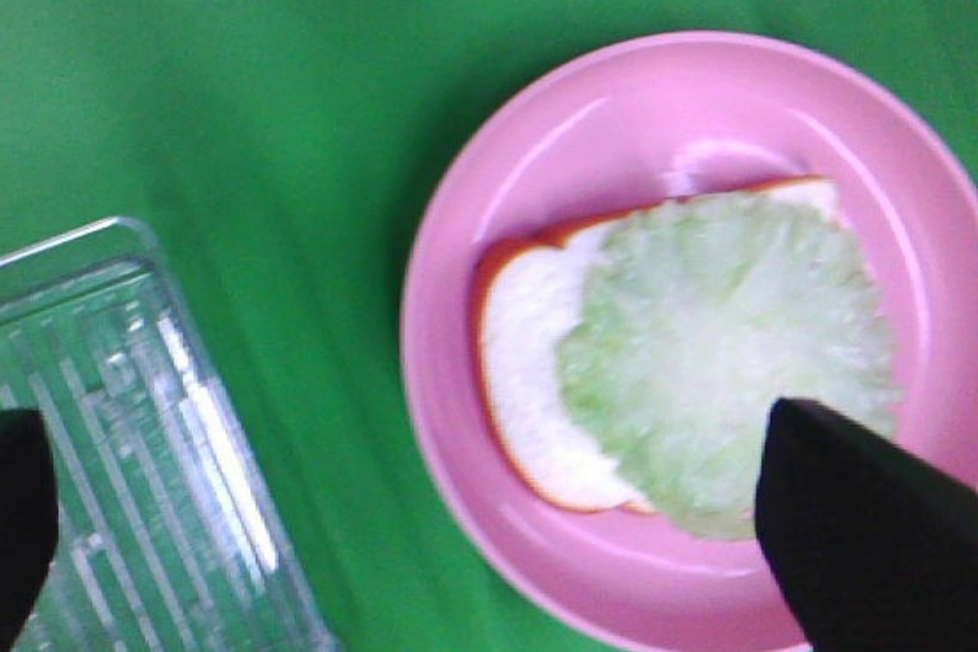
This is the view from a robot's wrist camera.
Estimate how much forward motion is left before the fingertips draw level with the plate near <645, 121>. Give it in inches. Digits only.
7.9

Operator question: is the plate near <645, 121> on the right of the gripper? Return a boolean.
true

